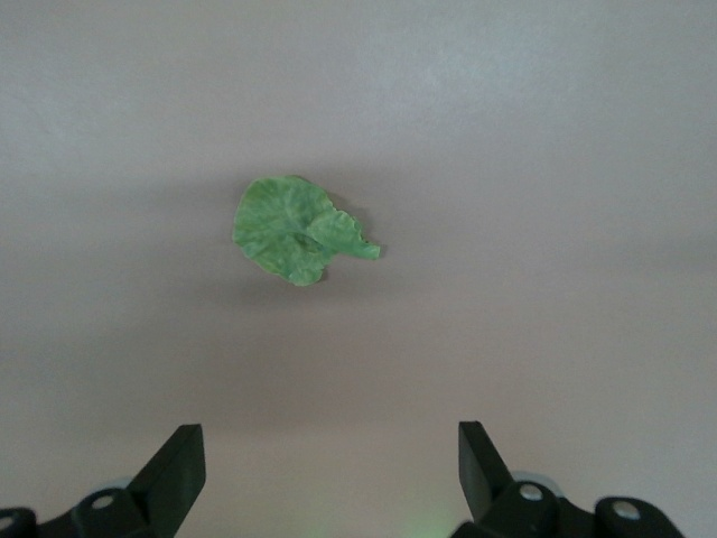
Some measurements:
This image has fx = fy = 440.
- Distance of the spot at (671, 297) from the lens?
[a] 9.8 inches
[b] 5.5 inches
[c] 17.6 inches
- c
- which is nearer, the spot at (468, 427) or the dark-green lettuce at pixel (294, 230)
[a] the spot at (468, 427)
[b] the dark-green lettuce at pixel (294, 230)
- a
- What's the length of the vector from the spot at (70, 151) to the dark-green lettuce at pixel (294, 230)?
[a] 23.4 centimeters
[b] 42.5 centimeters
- a
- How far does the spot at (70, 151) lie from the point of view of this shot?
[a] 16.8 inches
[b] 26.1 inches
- a
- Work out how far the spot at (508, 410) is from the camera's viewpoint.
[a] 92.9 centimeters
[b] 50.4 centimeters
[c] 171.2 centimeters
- b
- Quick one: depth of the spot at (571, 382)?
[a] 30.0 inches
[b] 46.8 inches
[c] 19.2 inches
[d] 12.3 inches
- c
